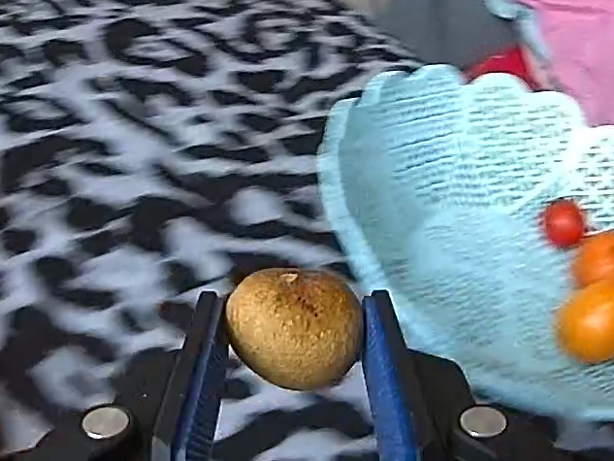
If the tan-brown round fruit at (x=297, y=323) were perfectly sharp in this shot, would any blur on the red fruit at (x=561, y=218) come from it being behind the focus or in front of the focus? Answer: behind the focus
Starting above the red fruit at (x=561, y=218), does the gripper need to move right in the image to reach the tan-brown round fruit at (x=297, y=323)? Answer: no
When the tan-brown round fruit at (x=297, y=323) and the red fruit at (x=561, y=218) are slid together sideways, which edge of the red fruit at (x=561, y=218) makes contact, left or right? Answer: left
